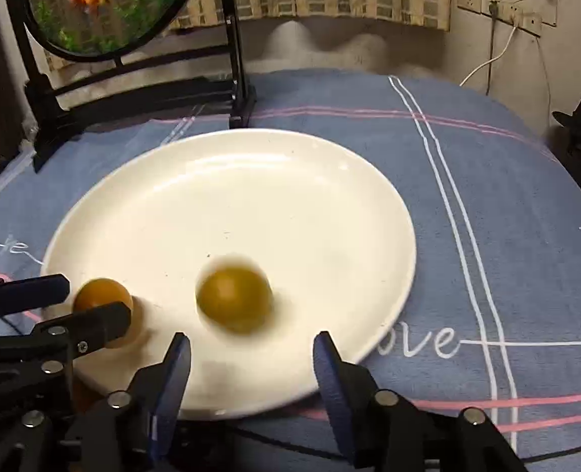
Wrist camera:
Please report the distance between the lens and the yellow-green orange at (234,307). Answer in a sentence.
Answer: The estimated depth of the yellow-green orange at (234,307) from the camera is 14.2cm.
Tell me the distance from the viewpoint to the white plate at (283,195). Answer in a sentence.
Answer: From the viewpoint of this photo, the white plate at (283,195) is 24.8cm away.
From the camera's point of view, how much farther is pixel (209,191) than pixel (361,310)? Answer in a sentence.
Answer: The front-to-back separation from pixel (361,310) back to pixel (209,191) is 9.6cm.
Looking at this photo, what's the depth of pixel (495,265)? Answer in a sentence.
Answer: The image puts pixel (495,265) at a depth of 18.4cm.
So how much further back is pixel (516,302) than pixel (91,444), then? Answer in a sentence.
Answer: In this image, pixel (516,302) is behind pixel (91,444) by roughly 11.4cm.
